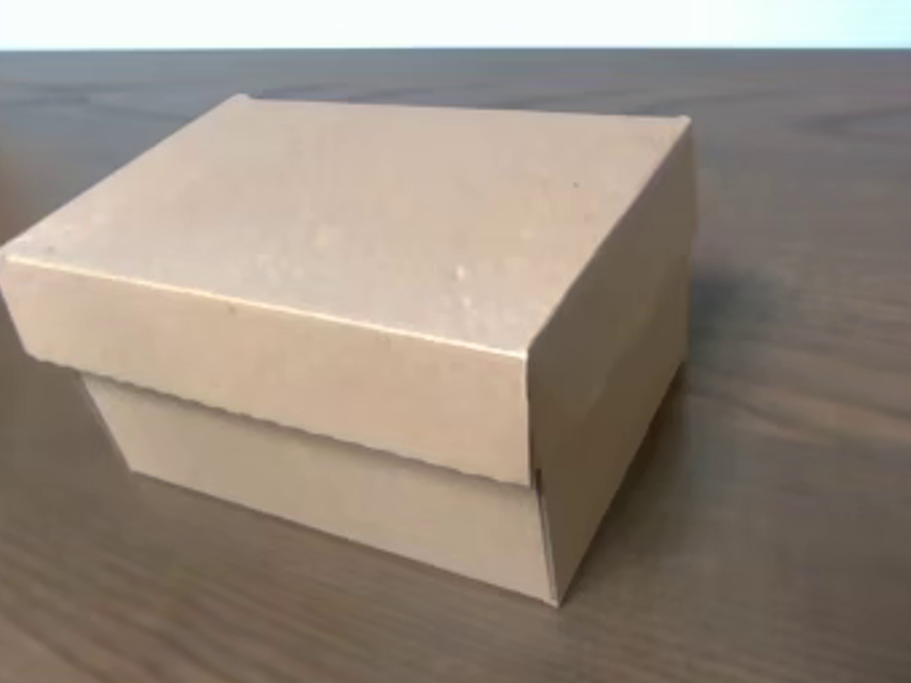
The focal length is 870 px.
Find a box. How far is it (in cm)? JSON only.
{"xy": [360, 295], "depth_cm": 23.0}
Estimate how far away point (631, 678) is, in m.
0.253
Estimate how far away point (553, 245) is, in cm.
23.4
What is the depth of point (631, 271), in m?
0.251
